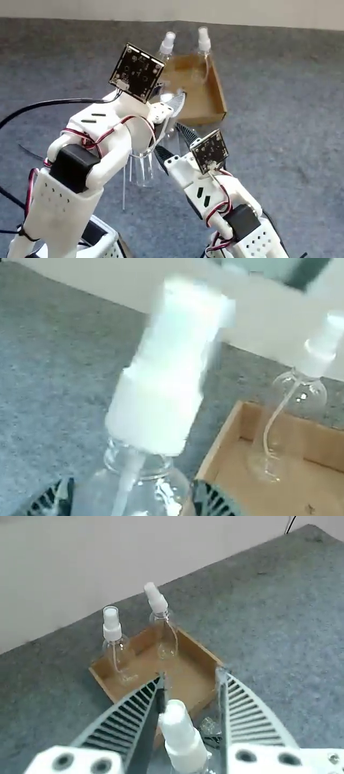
Give me the range from the camera to the point at [267, 314]. 49.0 cm
Guess how far the point at [295, 484] is from the lens. 33.7 cm
Along the viewing direction, how far away is the point at [312, 410]? 29.5 cm
